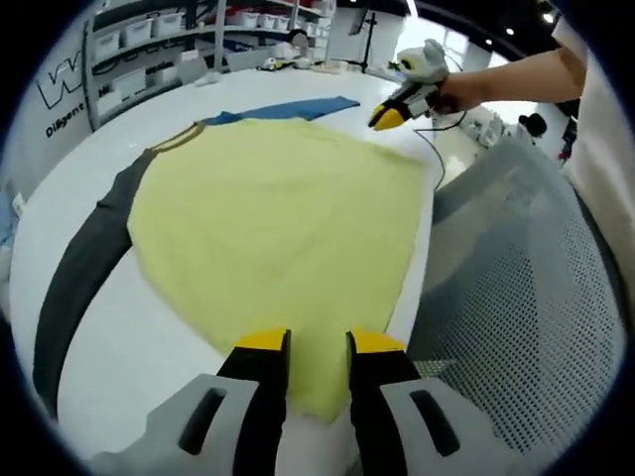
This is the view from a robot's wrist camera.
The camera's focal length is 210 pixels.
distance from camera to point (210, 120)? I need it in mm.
337
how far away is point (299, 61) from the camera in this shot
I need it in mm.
1001
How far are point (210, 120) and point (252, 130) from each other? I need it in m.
0.120
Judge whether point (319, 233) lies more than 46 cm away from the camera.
no
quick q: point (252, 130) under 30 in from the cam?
yes
